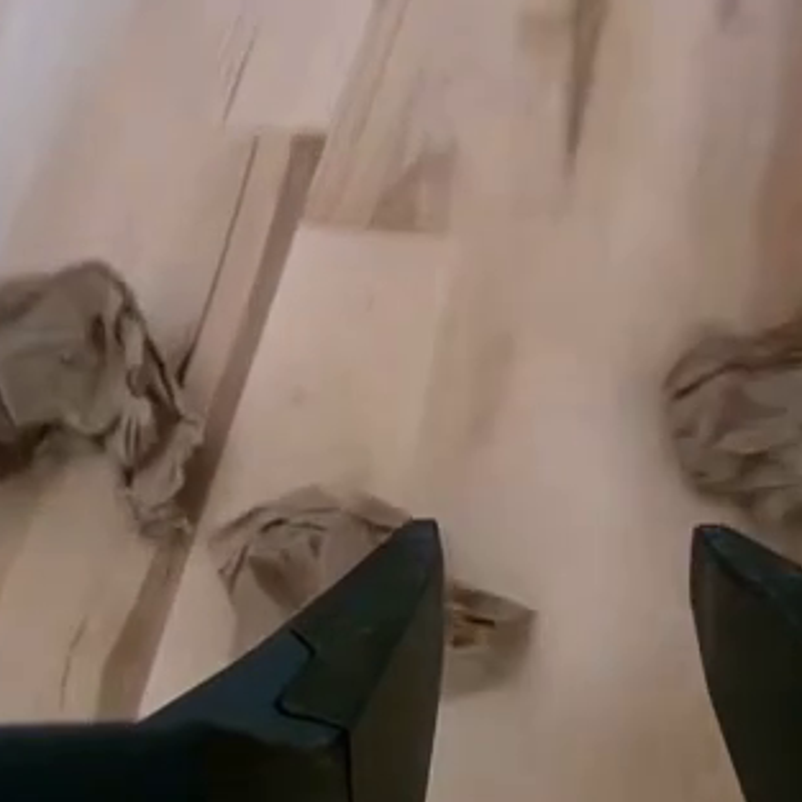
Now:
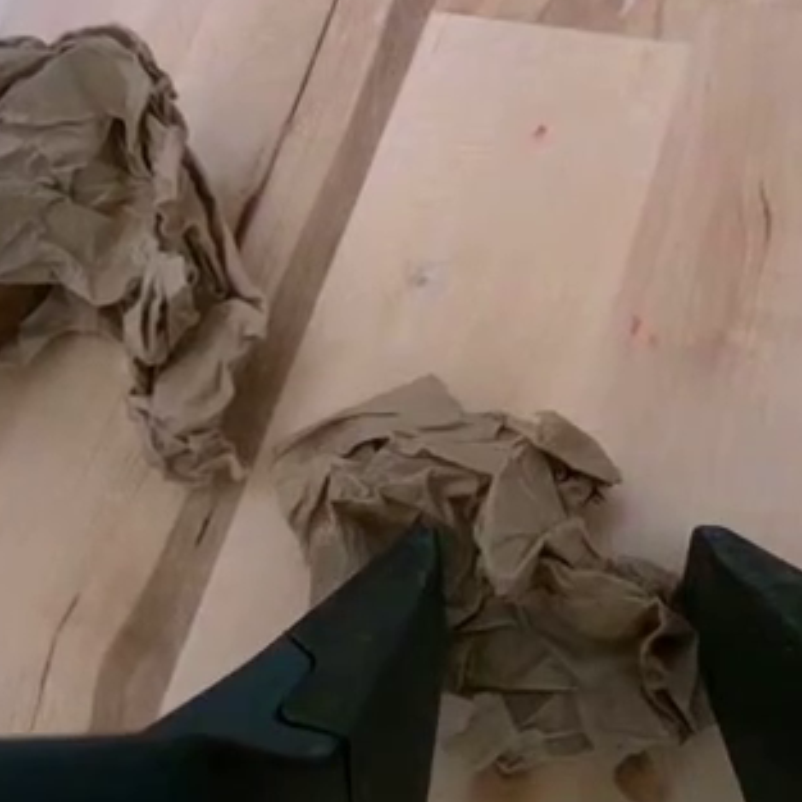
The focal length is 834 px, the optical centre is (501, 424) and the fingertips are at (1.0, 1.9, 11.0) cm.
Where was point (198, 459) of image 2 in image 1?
[163, 524]
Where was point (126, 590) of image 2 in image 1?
[116, 620]
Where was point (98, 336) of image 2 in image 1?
[88, 454]
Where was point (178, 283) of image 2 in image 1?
[145, 417]
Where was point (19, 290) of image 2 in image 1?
[33, 428]
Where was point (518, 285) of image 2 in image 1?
[362, 397]
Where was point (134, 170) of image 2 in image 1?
[111, 347]
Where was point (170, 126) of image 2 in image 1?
[135, 321]
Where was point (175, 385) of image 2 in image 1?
[145, 479]
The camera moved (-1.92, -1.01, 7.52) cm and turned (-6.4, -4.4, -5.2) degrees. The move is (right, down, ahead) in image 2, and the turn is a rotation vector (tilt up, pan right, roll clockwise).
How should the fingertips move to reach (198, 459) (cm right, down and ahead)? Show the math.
Same point in image 1: (163, 524)
Lens distortion: small
With the camera's turn undone = (163, 524) rotated by (6.4, 4.4, 5.2) degrees = (234, 402)
Parallax in y = 402 − 459 = -57 px
Pixels from centre = 402 − 424 = -22 px
Depth = (focal length × move down − pixels from centre × move ahead) ÷ parallax = (834 × (-1.01) − (-22) × 7.52) ÷ (-57) = (-842.34 − (-165.44)) ÷ (-57) = -676.9 ÷ (-57) = 11.9 cm
Right of the camera = (x − centre x) × depth ÷ focal length = (198 − 501) × 11.9 ÷ 834 = -4.3 cm
Down from the camera = (y − centre y) × depth ÷ focal length = (459 − 424) × 11.9 ÷ 834 = 0.5 cm
Offset = (right, down, depth) − fingertips = (-4.3, 0.5, 11.9) − (1.0, 1.9, 11.0) = (-5.3, -1.4, 0.9) cm
Between the fingers? no
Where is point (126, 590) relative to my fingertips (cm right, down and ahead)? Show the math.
Same point in image 1: (116, 620)
Lens distortion: small
With the camera's turn undone = (116, 620) rotated by (6.4, 4.4, 5.2) degrees = (186, 488)
Parallax in y = 488 − 590 = -102 px
Pixels from centre = 488 − 424 = 64 px
Depth = (focal length × move down − pixels from centre × move ahead) ÷ parallax = (834 × (-1.01) − 64 × 7.52) ÷ (-102) = (-842.34 − 481.28) ÷ (-102) = -1323.62 ÷ (-102) = 13.0 cm
Right of the camera = (x − centre x) × depth ÷ focal length = (126 − 501) × 13.0 ÷ 834 = -5.8 cm
Down from the camera = (y − centre y) × depth ÷ focal length = (590 − 424) × 13.0 ÷ 834 = 2.6 cm
Offset = (right, down, depth) − fingertips = (-5.8, 2.6, 13.0) − (1.0, 1.9, 11.0) = (-6.8, 0.7, 2.0) cm
Between the fingers? no
